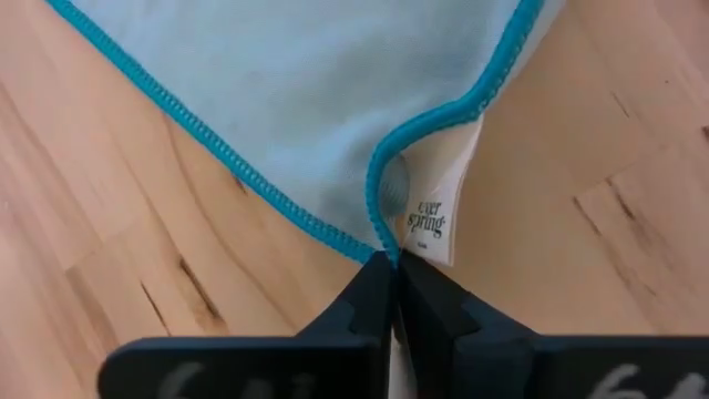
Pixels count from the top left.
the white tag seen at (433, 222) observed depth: 10.3 cm
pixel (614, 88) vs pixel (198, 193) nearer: Pixel (614, 88)
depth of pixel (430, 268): 9.0 cm
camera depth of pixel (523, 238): 10.6 cm
